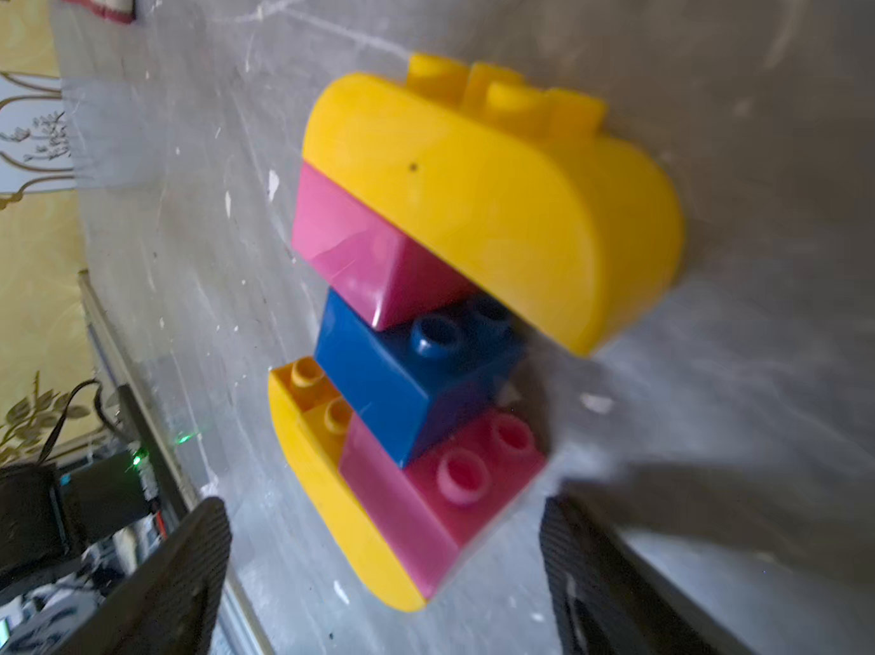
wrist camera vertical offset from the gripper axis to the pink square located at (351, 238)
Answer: Nudge it 60 millimetres up.
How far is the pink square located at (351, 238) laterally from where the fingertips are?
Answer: Probably 6 millimetres left.
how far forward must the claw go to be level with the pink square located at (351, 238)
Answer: Approx. 7 millimetres.
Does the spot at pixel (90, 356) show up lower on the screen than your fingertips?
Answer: No.
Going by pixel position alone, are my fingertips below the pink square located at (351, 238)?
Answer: Yes.
